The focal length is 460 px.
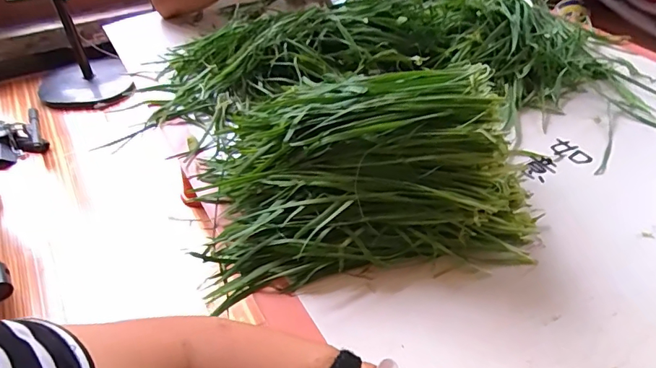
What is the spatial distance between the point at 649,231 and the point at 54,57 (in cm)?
241.6

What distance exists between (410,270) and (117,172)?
1.58 metres

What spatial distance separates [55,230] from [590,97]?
195.7 cm

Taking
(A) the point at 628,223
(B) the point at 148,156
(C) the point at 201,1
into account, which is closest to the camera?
(A) the point at 628,223

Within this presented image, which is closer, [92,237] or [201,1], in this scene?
[201,1]

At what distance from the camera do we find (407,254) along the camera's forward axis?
0.45m

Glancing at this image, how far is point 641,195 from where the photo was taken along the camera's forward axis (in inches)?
20.73

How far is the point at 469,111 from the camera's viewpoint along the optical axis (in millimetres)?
432

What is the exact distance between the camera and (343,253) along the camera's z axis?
0.43 m

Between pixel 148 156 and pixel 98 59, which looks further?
pixel 98 59

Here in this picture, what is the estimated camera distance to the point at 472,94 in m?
0.44

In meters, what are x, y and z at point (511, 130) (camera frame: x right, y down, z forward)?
(0.252, -0.073, 0.624)

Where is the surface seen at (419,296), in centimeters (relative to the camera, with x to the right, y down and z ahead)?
(8.6, 10.6, 42.7)

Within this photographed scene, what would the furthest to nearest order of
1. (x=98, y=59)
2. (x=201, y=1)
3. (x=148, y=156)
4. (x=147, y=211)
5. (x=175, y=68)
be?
(x=98, y=59), (x=147, y=211), (x=148, y=156), (x=201, y=1), (x=175, y=68)

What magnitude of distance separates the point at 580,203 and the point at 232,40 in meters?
0.55

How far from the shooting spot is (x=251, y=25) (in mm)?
721

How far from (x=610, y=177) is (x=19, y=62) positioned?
100.24 inches

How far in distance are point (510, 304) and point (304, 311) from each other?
0.19m

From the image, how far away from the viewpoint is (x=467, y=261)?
0.45m

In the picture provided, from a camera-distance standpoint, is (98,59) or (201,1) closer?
(201,1)

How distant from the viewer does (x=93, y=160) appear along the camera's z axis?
1722 millimetres

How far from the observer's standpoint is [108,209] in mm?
1849

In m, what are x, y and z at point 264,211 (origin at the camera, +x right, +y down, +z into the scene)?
(-0.065, 0.028, 0.468)
